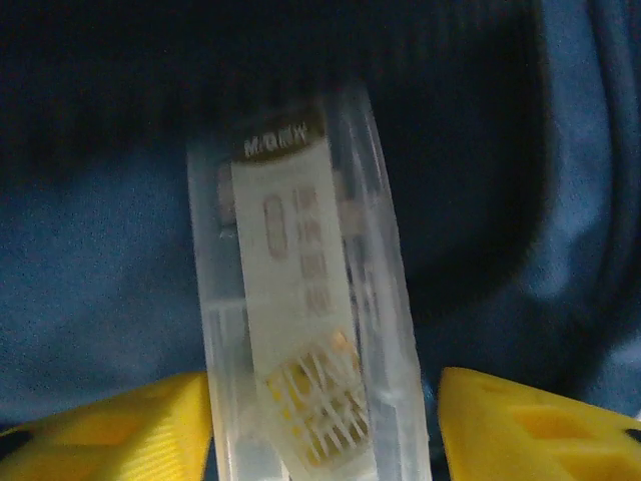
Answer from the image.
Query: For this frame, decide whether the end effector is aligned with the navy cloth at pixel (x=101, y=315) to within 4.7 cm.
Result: No
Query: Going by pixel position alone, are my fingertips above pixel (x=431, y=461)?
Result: Yes
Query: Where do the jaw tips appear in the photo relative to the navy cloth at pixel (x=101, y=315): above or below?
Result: Below
